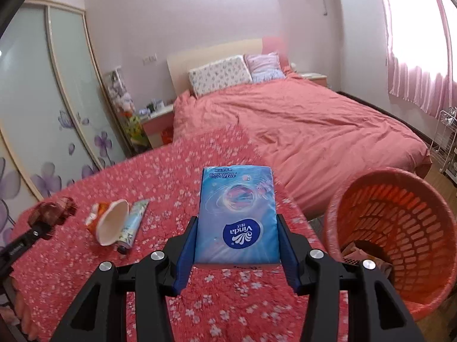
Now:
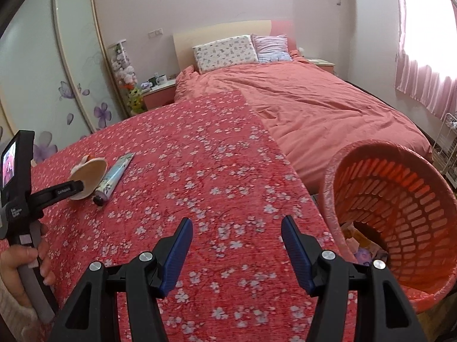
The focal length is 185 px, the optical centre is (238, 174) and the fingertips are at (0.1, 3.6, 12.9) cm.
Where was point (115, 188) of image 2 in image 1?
[135, 236]
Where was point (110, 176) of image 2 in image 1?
[130, 226]
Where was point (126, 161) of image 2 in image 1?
[142, 208]
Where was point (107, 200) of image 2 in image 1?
[130, 248]
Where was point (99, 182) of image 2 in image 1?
[120, 231]
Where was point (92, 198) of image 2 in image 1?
[115, 247]
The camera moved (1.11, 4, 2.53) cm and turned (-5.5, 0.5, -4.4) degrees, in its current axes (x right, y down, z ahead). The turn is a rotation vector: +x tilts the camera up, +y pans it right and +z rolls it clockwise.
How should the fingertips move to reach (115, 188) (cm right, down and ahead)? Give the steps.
Same point in image 1: (135, 236)
Lens distortion: too large to triangulate
Depth ≈ 22.7 cm
Right of the camera ≈ -18.2 cm
Down from the camera ≈ 2.0 cm
From the fingertips = (right, down, depth) - fingertips = (-18.2, 2.0, 22.7) - (0.1, 3.6, 12.9) = (-18.3, -1.6, 9.8) cm
Would the fingertips close on that exact spot? no
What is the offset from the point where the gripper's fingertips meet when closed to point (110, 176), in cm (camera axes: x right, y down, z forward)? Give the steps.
Same point in image 1: (130, 226)
Lens distortion: too large to triangulate
Depth ≈ 22.3 cm
Right of the camera ≈ -18.7 cm
Down from the camera ≈ 0.4 cm
From the fingertips = (right, down, depth) - fingertips = (-18.7, 0.4, 22.3) - (0.1, 3.6, 12.9) = (-18.8, -3.2, 9.4) cm
Would the fingertips close on that exact spot? no
